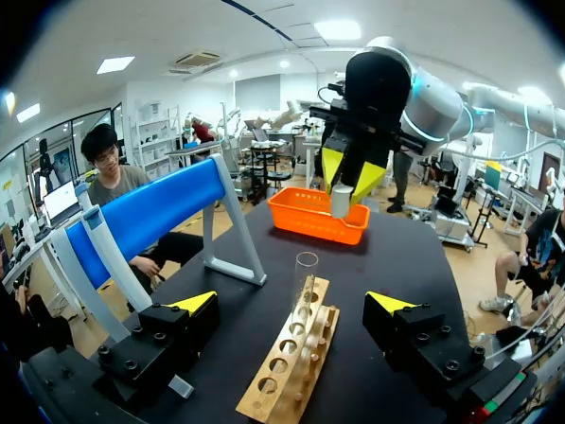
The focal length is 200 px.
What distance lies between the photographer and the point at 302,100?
4.907 ft

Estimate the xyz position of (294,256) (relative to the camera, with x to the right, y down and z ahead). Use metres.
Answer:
(0.031, 0.114, 0.500)

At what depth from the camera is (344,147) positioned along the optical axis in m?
0.170

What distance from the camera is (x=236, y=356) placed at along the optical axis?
26.2 cm

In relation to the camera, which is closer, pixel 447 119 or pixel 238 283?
pixel 447 119

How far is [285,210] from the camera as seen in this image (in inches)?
22.70

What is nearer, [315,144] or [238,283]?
[238,283]

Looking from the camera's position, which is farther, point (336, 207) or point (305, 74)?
point (305, 74)

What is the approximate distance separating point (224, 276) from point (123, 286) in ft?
1.000

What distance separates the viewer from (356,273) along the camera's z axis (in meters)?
0.434

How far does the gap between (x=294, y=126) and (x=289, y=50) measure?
172.1 centimetres

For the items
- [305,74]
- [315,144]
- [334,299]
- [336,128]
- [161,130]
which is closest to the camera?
[336,128]

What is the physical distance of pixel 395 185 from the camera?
11.230 ft

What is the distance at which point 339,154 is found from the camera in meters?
0.167

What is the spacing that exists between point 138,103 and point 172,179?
481.9 centimetres

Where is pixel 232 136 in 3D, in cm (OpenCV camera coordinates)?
(-79.0, -118.5, 293.6)

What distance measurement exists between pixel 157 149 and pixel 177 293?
180.37 inches

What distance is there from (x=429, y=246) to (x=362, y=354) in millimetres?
436

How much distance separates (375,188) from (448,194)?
1428mm

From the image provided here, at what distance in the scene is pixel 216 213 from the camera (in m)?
2.463

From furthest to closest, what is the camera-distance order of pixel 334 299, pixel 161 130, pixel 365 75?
1. pixel 161 130
2. pixel 334 299
3. pixel 365 75

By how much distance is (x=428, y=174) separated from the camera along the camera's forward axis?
3.789m

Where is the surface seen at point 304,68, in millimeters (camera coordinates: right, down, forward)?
(509, -3638, 4114)
